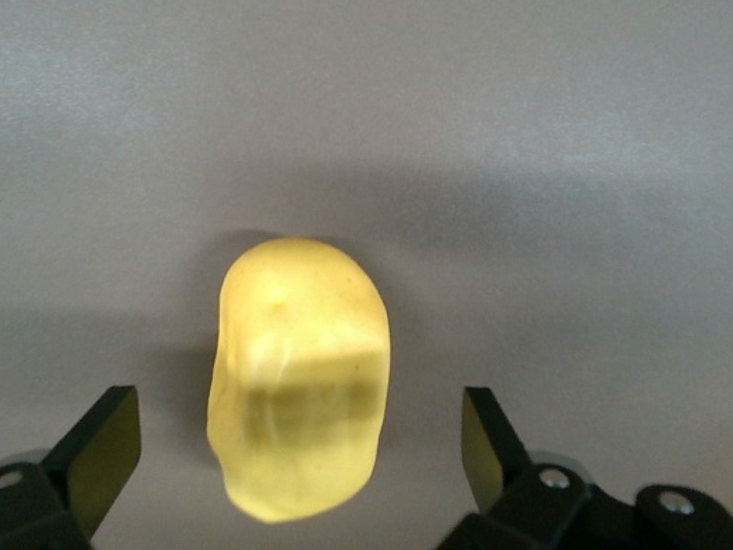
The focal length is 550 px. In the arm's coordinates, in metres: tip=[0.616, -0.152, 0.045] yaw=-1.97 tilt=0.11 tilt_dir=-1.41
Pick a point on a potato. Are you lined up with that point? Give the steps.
Potato: pixel (298, 397)
Spot straight below the gripper: (301, 423)
Offset right in the picture: about -0.001 m
Offset up in the picture: about 0.012 m
Picture right, in the arm's axes = (cos(yaw), sin(yaw)) = (cos(-1.97), sin(-1.97)) = (-0.389, -0.921)
Picture up, in the arm's axes = (-sin(yaw), cos(yaw)) = (0.921, -0.389)
Move = offset right * picture right + offset up * picture up = -0.001 * (-0.389, -0.921) + 0.012 * (0.921, -0.389) = (0.011, -0.004) m
New position = tip + move = (0.616, -0.152) + (0.011, -0.004) = (0.627, -0.156) m
Length of the move = sqrt(0.011^2 + (-0.004)^2) = 0.012 m
Lined up (within 0.02 m)? 0.012 < 0.02, so yes
